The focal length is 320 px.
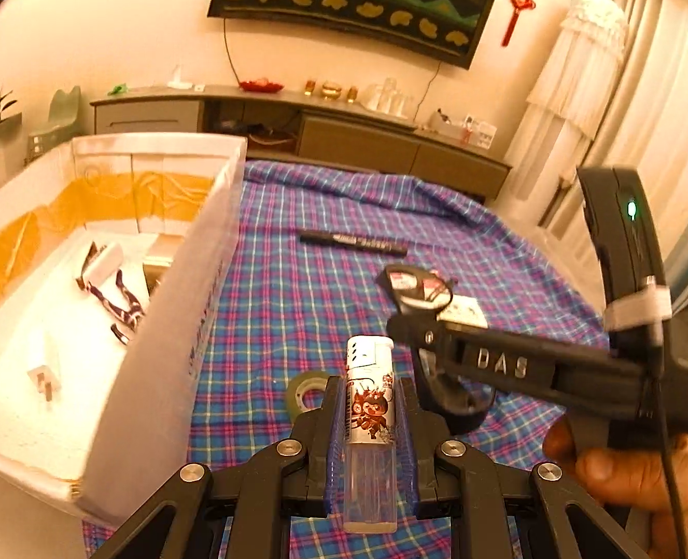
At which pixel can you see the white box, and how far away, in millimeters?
(164,344), 123 millimeters

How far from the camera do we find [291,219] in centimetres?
41.4

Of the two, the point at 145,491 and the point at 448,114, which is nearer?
the point at 145,491

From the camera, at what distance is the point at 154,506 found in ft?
0.168

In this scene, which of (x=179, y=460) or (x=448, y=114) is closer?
(x=179, y=460)

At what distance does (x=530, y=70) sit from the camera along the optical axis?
1488 millimetres

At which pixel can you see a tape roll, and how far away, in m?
[303,387], 0.226 m

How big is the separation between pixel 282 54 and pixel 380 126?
0.690m

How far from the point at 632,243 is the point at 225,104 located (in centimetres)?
185.6

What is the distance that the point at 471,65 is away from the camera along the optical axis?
1491mm

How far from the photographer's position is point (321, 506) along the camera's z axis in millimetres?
62

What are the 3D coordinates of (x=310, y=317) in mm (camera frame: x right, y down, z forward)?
(-30, 34, 288)

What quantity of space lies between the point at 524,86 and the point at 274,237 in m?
2.118

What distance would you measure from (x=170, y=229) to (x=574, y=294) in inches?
22.36

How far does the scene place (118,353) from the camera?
0.672ft

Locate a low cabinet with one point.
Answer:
(320, 131)

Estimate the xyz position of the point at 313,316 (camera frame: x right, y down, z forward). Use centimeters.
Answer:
(-2.8, 3.3, 28.9)

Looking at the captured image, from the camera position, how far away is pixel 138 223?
0.315 metres

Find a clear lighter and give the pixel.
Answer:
(370, 417)

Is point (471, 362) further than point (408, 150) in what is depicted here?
No

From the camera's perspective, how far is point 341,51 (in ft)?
4.624
